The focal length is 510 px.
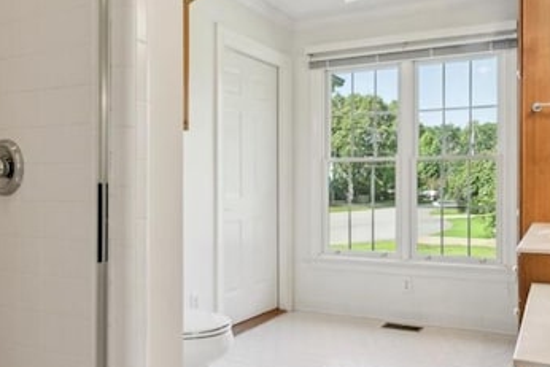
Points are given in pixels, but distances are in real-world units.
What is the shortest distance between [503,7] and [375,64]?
1039 millimetres

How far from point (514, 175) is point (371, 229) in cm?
122

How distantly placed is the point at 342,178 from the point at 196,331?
7.52 ft

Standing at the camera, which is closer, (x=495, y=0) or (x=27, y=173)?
(x=27, y=173)

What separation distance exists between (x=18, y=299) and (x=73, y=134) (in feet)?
1.69

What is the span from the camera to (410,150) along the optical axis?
396 cm

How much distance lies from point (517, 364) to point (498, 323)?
2.79m

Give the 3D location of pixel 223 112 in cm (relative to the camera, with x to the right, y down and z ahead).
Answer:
(-35, -51, 376)

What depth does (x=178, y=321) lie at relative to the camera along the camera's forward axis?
4.69ft

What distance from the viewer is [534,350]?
1052 mm

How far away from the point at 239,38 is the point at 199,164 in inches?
39.7

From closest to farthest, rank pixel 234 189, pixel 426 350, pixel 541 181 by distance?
pixel 541 181 → pixel 426 350 → pixel 234 189

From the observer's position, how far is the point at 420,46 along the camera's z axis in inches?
152

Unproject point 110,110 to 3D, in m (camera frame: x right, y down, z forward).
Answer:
(-0.40, -0.18, 1.35)

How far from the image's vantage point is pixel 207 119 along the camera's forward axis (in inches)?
142

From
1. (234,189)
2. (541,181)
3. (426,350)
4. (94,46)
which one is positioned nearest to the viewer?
(94,46)

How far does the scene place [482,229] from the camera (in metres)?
3.67

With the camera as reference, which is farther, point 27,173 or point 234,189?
point 234,189

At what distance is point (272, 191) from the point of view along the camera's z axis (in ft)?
14.1

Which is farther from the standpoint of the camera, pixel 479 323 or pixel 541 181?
pixel 479 323

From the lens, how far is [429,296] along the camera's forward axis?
12.5 feet

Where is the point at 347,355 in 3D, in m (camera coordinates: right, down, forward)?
(0.46, 1.09, 3.19)

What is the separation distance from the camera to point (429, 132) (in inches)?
153
